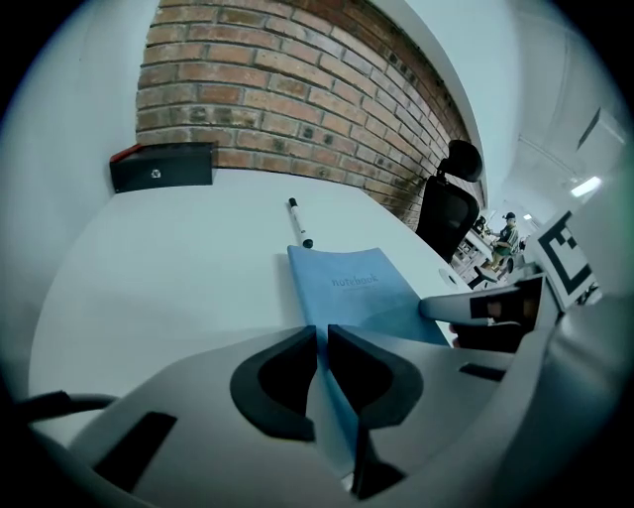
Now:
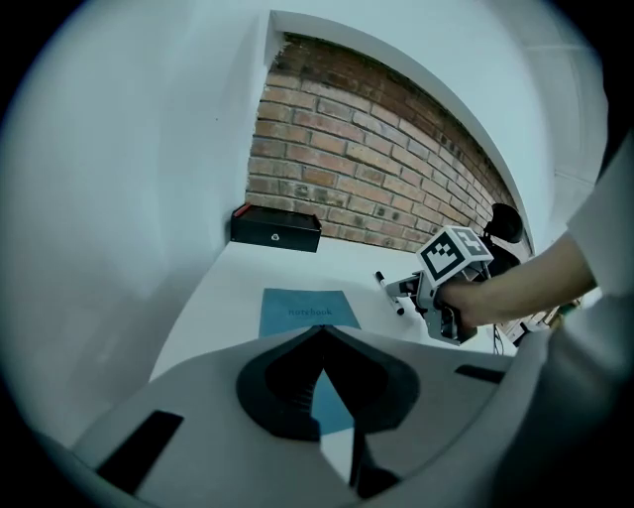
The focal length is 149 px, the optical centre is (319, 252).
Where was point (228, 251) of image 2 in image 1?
[108, 206]
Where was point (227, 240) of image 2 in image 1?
[111, 194]
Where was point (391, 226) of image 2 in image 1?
[324, 152]
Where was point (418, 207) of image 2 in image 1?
[358, 131]
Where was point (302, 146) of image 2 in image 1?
[197, 62]
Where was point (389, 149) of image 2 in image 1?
[316, 57]
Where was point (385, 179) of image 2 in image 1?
[311, 91]
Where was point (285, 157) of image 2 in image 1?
[177, 79]
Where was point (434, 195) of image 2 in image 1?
[379, 119]
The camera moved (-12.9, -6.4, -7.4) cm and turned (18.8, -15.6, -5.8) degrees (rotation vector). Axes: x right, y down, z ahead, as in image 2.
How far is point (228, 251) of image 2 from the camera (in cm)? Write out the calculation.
Match in image 1: (108, 206)
Lens distortion: too large to triangulate
Estimated depth ≈ 33.1 cm
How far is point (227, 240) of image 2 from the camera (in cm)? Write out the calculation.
Match in image 1: (111, 194)
Lens distortion: too large to triangulate
Estimated depth ≈ 39.6 cm
